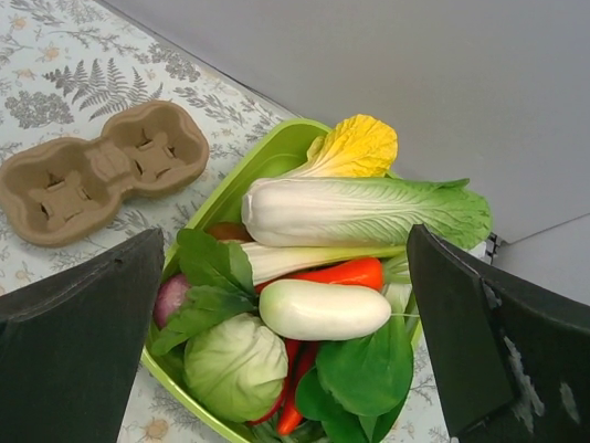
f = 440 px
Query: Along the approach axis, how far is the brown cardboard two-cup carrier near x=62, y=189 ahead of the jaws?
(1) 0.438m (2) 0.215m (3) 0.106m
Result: (2) 0.215m
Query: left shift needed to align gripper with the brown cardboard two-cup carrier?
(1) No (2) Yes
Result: (2) Yes
